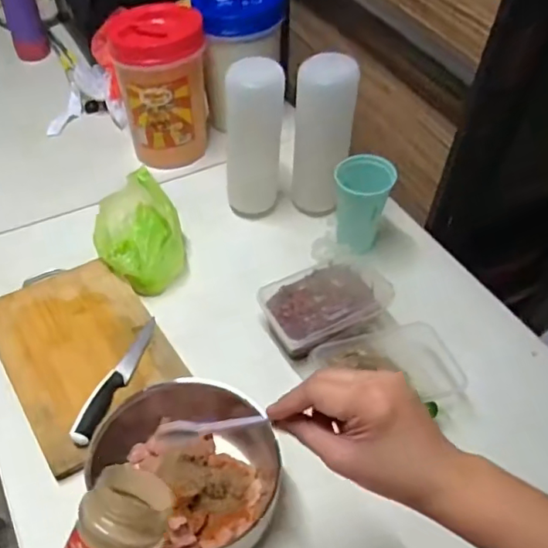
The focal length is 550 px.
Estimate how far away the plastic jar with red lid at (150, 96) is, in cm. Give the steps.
Edge pixels: (149, 4), (174, 168)
True size ~ 30.5 cm
Apparent size = sqrt((174 - 149)**2 + (168 - 4)**2) = 166 px
Depth = focal length * true size / apparent size = 550 * 30.5 / 166 = 101.1 cm
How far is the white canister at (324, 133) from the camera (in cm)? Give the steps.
Edge pixels: (329, 52), (320, 215)
True size ~ 24.7 cm
Apparent size = sqrt((329 - 320)**2 + (215 - 52)**2) = 163 px
Depth = focal length * true size / apparent size = 550 * 24.7 / 163 = 83.3 cm
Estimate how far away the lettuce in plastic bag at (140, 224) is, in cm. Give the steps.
Edge pixels: (105, 197), (181, 277)
True size ~ 17.8 cm
Apparent size = sqrt((181 - 105)**2 + (277 - 197)**2) = 110 px
Depth = focal length * true size / apparent size = 550 * 17.8 / 110 = 89.0 cm
